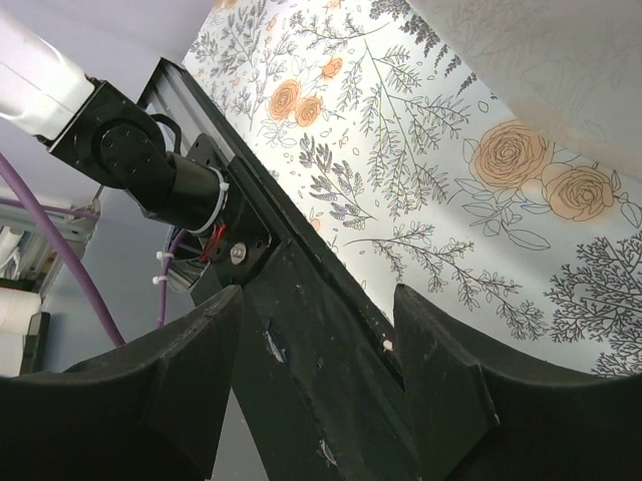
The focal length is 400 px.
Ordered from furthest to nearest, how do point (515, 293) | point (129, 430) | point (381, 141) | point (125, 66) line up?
point (125, 66) > point (381, 141) > point (515, 293) > point (129, 430)

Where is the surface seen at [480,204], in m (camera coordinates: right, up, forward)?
(0.087, 0.022, 0.213)

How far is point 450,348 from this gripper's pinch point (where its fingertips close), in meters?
0.070

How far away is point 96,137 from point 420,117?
0.222 meters

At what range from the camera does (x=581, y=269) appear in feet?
0.576

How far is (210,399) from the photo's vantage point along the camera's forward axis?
4.17 inches

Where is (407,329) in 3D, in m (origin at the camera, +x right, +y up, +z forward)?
(0.027, -0.027, 0.125)

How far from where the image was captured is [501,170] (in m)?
0.210

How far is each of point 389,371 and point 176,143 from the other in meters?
0.332

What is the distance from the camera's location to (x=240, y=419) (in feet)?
0.972

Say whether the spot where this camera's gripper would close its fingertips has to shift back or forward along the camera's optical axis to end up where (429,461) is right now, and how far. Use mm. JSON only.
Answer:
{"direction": "back", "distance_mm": 49}

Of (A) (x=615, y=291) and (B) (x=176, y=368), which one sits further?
(A) (x=615, y=291)

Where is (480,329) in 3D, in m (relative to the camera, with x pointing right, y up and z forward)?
(0.081, -0.043, 0.198)

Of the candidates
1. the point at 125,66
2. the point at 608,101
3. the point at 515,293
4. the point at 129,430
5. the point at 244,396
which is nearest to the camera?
the point at 129,430

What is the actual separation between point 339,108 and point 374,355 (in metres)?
0.186

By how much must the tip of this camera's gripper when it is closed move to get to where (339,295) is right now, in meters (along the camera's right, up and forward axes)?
(0.014, -0.015, 0.117)

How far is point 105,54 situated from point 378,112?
0.445m

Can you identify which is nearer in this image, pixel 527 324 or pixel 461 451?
pixel 461 451

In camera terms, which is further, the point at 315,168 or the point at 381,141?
the point at 315,168

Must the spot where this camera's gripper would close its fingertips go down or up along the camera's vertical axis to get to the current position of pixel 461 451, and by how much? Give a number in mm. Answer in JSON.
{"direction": "down", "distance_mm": 22}

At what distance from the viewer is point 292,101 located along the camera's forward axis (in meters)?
0.347

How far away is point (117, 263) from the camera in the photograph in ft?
1.706

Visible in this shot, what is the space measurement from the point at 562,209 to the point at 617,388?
0.561ft

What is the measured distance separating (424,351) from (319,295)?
176 mm

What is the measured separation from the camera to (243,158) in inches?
14.98

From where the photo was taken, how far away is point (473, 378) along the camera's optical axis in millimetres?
71

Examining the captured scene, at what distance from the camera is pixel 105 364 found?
0.076 meters
